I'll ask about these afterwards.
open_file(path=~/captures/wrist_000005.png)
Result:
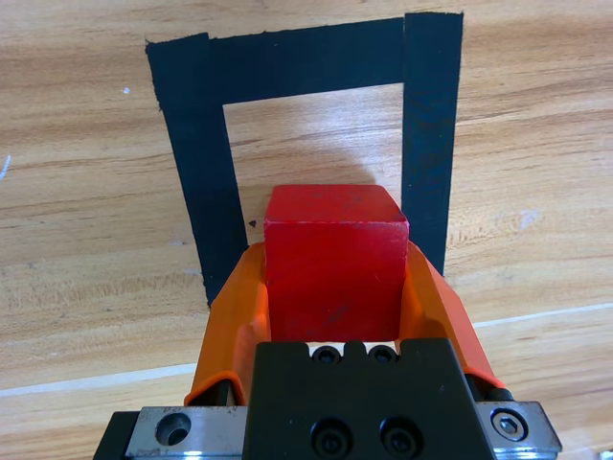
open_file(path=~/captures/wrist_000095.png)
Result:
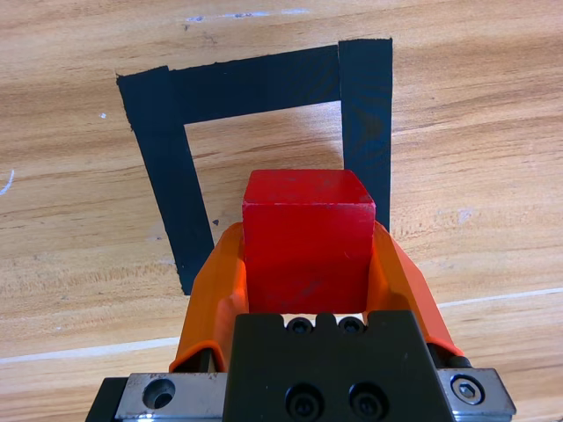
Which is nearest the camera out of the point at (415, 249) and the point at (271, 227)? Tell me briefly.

The point at (271, 227), by the look of it.

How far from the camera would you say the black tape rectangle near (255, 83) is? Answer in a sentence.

The depth is 13.1 cm.

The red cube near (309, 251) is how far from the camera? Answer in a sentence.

The red cube near (309, 251) sits about 11.3 cm away.

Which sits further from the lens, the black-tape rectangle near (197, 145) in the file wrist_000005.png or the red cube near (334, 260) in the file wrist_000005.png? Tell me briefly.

Farther: the black-tape rectangle

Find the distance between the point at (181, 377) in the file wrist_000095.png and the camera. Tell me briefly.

Maybe 7.6 cm.

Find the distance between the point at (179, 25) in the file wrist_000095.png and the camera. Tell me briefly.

About 12.1 cm from the camera.

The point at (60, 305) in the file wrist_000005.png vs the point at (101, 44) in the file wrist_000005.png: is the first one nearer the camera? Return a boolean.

False

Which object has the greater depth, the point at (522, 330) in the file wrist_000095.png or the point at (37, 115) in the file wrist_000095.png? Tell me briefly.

The point at (522, 330) in the file wrist_000095.png.

